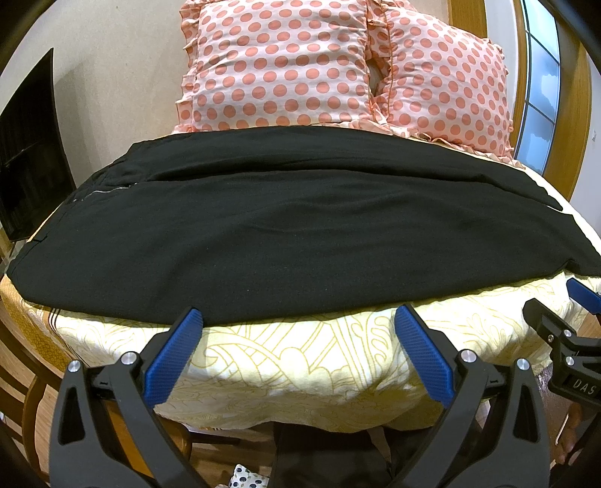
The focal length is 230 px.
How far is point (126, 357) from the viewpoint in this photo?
6.1cm

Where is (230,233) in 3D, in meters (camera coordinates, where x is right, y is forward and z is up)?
(-0.049, 0.156, 0.009)

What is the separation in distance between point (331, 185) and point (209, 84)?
1.360 feet

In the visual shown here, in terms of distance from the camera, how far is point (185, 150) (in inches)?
11.01

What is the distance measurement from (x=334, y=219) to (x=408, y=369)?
0.388 feet

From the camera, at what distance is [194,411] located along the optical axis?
0.104m

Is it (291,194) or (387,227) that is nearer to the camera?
(387,227)

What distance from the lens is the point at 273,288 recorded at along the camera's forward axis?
0.409 feet

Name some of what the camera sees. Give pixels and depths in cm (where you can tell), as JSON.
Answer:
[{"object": "dark screen", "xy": [26, 158]}, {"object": "yellow patterned sheet", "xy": [301, 360], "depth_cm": 9.9}]

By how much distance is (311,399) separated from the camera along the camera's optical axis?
97 millimetres

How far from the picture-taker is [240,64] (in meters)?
0.368

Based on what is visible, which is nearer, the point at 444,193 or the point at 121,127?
the point at 444,193

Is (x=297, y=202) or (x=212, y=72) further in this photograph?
(x=212, y=72)

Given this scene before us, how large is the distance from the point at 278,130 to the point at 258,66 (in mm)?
189

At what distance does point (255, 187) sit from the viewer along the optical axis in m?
0.216

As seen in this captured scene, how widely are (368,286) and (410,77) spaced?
0.532 metres

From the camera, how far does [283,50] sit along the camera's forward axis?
35.5 cm

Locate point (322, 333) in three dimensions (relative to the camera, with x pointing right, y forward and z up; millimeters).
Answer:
(11, 109, -43)
